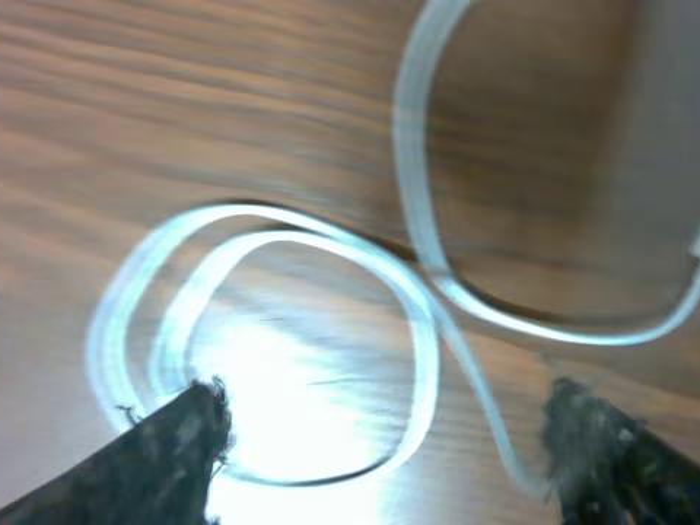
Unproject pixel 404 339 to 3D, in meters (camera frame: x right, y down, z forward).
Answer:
(0.018, 0.025, 0.155)

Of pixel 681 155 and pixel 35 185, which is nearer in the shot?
pixel 681 155

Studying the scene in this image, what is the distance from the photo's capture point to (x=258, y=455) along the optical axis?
0.548ft

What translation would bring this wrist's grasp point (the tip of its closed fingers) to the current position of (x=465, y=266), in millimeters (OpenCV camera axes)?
(33, -33, 55)

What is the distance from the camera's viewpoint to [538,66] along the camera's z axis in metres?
0.138

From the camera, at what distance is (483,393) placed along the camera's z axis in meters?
0.155

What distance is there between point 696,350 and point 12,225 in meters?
0.229

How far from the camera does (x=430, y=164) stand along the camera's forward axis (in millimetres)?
146

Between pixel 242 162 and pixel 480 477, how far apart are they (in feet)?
0.432

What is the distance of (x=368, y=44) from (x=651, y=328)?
0.413 feet

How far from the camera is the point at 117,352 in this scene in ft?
0.548

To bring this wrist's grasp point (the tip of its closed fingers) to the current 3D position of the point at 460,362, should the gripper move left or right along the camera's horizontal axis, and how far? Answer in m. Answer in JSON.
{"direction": "right", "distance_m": 0.032}

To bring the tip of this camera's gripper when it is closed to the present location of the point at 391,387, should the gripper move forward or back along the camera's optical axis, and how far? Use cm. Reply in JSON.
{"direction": "forward", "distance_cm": 6.3}

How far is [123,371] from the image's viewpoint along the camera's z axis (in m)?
0.168

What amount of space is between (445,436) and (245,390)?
2.75 inches

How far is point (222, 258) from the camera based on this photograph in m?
0.158

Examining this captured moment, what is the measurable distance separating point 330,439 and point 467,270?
0.074m

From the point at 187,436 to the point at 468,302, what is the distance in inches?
3.73

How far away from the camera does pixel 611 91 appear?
0.449 feet

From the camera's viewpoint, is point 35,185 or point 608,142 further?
point 35,185

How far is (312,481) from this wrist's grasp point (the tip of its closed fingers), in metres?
0.085

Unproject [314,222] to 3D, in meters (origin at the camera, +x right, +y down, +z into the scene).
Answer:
(-0.011, -0.013, 0.153)

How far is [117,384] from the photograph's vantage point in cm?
16.9

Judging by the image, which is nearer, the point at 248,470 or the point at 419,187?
the point at 419,187

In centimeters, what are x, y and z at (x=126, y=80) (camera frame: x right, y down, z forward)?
(-7.1, -5.8, 15.3)
